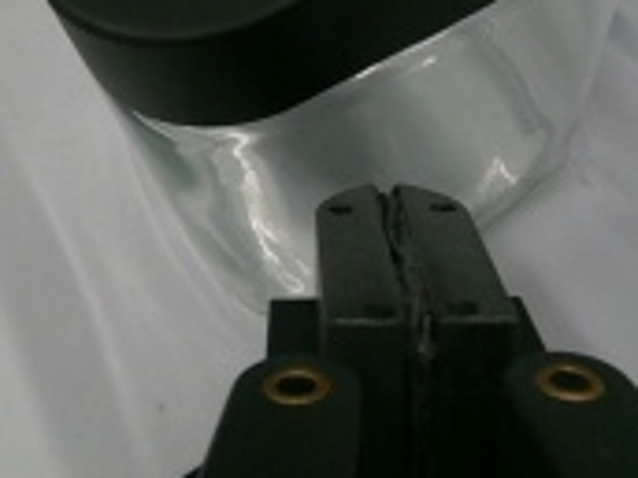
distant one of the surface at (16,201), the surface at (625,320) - the surface at (16,201)
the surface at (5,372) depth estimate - 5.9 inches
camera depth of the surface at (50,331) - 6.0 inches
